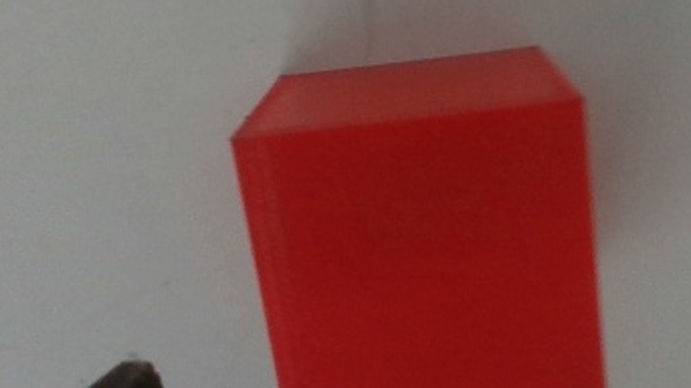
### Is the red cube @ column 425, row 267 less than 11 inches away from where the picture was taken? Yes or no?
yes

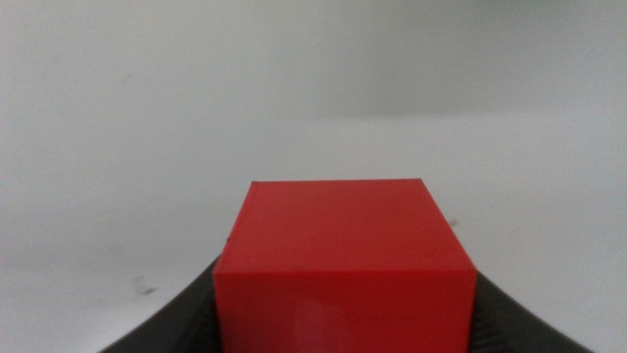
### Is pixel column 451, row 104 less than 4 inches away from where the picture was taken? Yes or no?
no

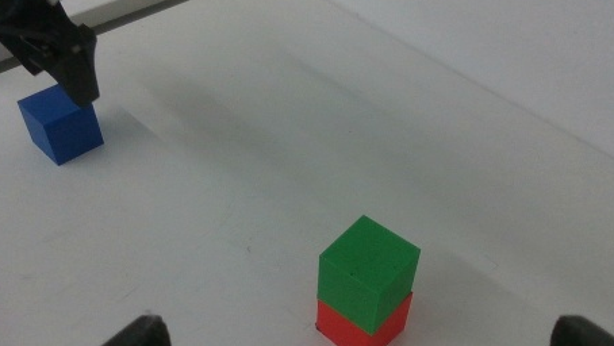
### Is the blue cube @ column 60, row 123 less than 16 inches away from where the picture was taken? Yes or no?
no

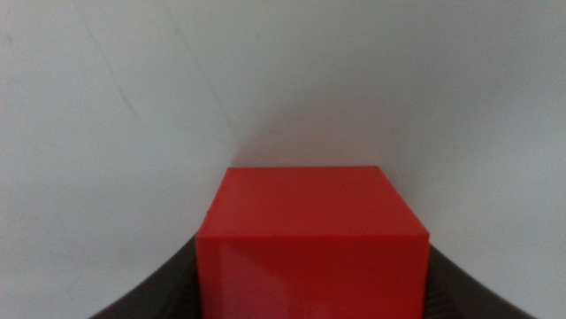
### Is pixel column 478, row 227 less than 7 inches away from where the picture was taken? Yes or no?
yes

